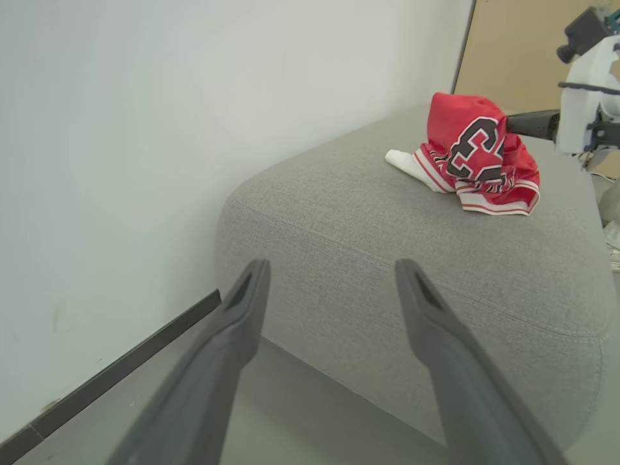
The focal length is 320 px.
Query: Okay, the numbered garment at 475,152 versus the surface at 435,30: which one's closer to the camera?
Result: The numbered garment at 475,152.
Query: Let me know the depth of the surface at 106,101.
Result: Approx. 15.8 inches.
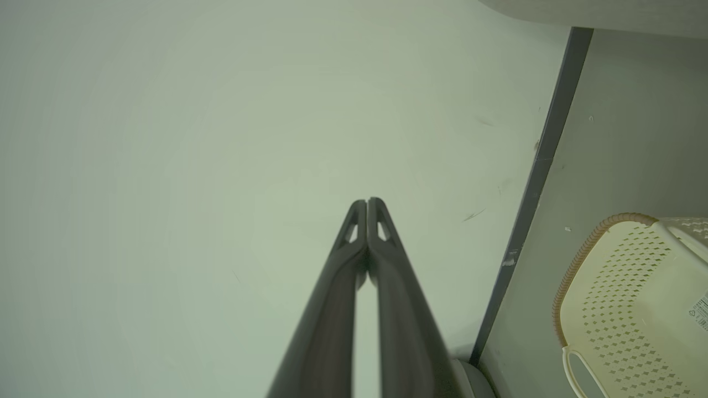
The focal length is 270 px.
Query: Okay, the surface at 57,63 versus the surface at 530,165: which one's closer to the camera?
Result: The surface at 57,63.
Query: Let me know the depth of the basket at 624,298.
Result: Approx. 17.1 inches.
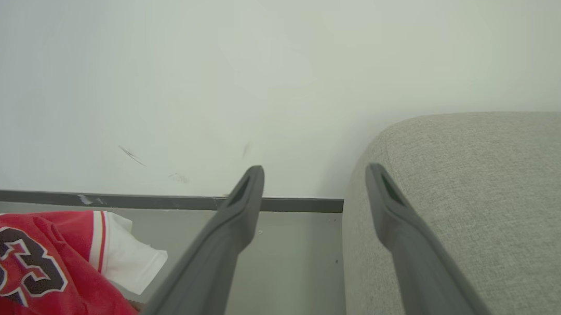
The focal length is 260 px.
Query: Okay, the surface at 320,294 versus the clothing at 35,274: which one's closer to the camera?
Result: The clothing at 35,274.
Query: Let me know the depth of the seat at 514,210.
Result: Approx. 6.4 inches.
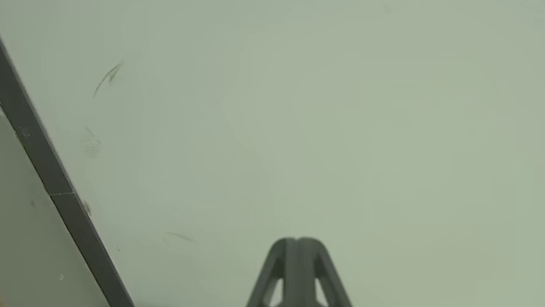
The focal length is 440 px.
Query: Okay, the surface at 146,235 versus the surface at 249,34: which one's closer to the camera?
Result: The surface at 249,34.
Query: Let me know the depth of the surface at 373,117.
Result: Approx. 21.6 inches.
